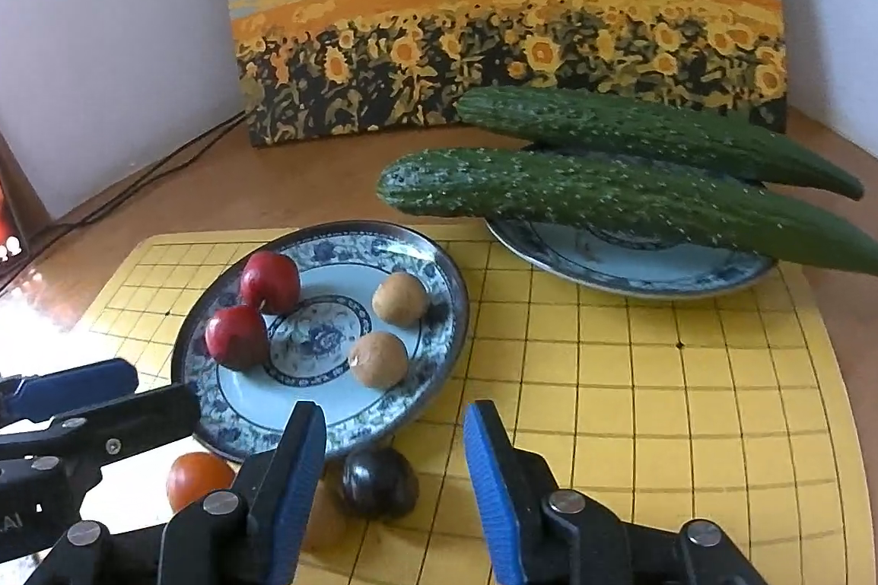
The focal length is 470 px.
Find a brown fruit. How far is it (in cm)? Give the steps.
Position in the image: (377, 357)
Edges: (358, 339), (400, 381)
Apparent size = √((400 - 358)² + (381 - 339)²) = 59 px
True size ≈ 2.4 cm
Depth = focal length · true size / apparent size = 470 · 2.4 / 59 = 19.1 cm
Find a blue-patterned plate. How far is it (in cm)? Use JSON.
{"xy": [343, 261], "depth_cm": 25.8}
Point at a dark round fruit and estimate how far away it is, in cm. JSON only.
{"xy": [377, 478], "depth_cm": 14.2}
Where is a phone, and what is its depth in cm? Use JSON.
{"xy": [5, 227], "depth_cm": 39.2}
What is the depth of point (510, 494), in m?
0.079
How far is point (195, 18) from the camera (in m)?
0.416
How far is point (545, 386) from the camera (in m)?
0.182
